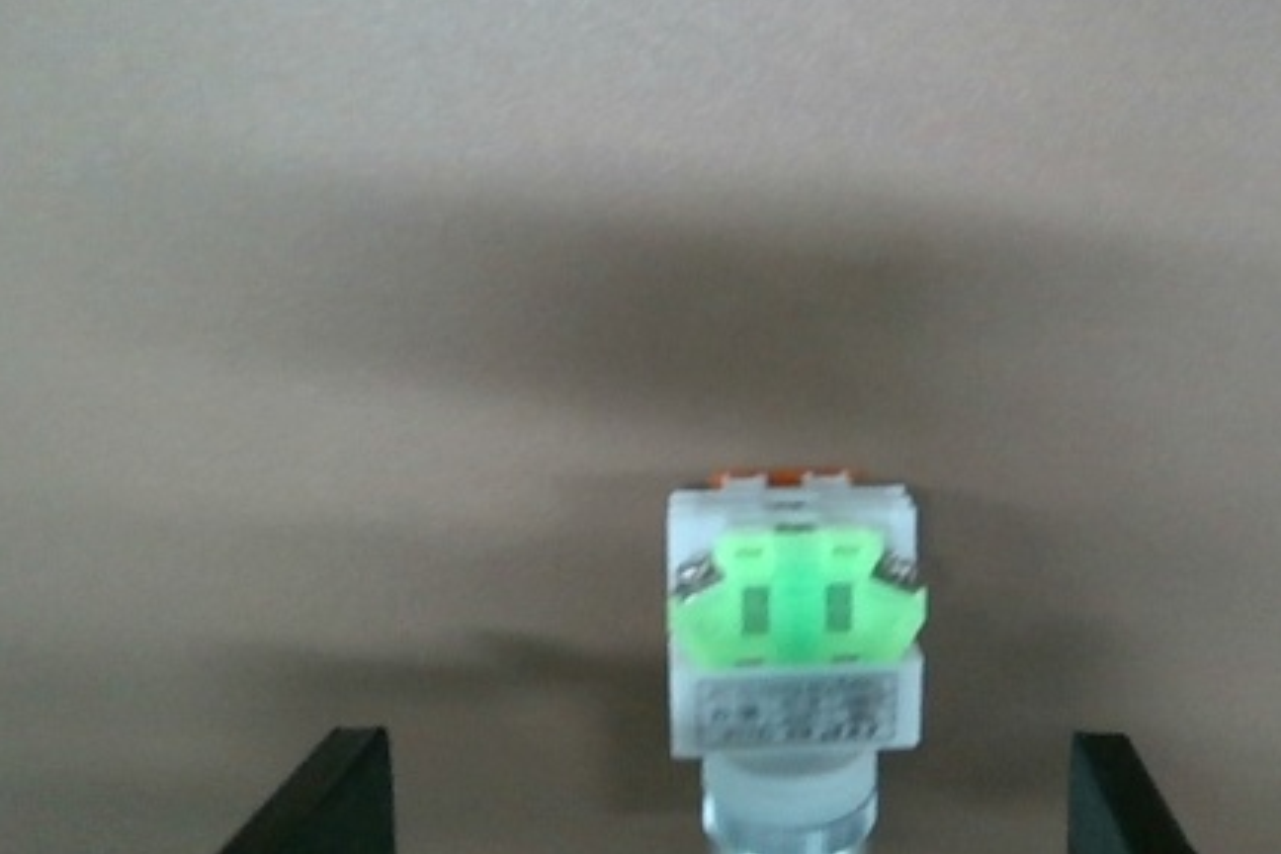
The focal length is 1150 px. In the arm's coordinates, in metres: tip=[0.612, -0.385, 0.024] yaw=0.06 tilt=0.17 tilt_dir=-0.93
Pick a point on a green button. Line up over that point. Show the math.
Green button: pixel (793, 665)
Going straight down, the gripper lands at: (733, 742)
Offset right in the picture ≈ 0.009 m
Offset up in the picture ≈ 0.011 m
Picture right, in the arm's axes = (cos(yaw), sin(yaw)) = (cos(0.06), sin(0.06)) = (0.998, 0.060)
Picture up, in the arm's axes = (-sin(yaw), cos(yaw)) = (-0.060, 0.998)
Move = offset right × picture right + offset up × picture up = 0.009 × (0.998, 0.060) + 0.011 × (-0.060, 0.998) = (0.008, 0.012) m
Goal = tip + move = (0.612, -0.385) + (0.008, 0.012) = (0.620, -0.373) m
Length of the move = √(0.008² + 0.012²) = 0.014 m
Lined up before the move (within 0.02 m)? 0.014 < 0.02, so yes
